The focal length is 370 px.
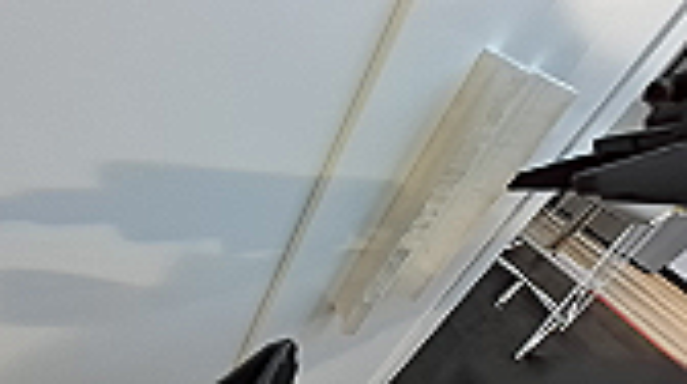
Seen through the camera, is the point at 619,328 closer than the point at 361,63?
No

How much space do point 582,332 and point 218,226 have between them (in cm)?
241.0

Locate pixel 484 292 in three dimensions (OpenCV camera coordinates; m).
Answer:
(0.780, 0.480, 1.957)

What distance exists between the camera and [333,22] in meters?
0.128

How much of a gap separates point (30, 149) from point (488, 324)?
1.945 meters

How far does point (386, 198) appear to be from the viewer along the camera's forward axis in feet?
0.756

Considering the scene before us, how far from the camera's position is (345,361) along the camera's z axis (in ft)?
1.527

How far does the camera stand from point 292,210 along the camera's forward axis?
7.38 inches

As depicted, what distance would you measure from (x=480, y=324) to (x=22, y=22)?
1920 mm

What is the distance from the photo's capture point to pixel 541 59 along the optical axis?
238 mm

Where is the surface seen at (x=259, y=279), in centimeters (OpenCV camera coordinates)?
(-4.6, 4.5, 21.5)

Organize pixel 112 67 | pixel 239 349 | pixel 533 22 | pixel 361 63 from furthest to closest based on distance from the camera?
pixel 239 349 → pixel 533 22 → pixel 361 63 → pixel 112 67

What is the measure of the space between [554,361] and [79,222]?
6.883 ft

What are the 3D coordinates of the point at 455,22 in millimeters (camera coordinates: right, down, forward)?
(52, -80, 162)

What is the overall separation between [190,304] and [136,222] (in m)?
0.073

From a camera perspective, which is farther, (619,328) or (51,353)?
(619,328)

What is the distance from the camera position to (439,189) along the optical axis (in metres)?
0.205

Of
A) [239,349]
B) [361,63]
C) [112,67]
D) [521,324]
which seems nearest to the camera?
[112,67]

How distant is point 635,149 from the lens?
261mm

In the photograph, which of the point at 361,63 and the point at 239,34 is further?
the point at 361,63

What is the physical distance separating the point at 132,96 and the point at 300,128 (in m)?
0.065

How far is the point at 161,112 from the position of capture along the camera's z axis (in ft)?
0.372

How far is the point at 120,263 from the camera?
145 mm
